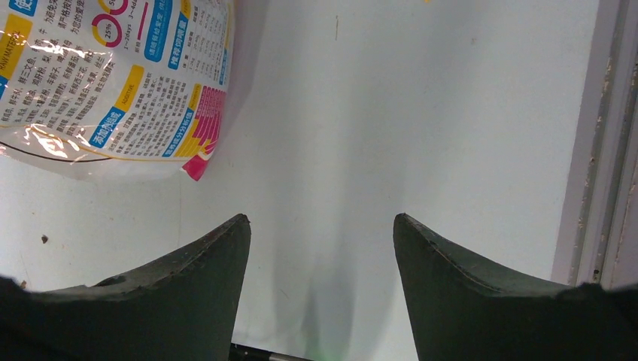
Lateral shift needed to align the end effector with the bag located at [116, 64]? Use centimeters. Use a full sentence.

The lateral move that lines the hand up with the bag is 12.5 centimeters to the left.

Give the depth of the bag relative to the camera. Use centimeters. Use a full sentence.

From the viewpoint of this photo, the bag is 19.7 centimeters away.

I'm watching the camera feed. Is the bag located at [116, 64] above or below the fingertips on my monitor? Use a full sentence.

In the photo, the bag located at [116, 64] is above the fingertips.

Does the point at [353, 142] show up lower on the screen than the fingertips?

No.

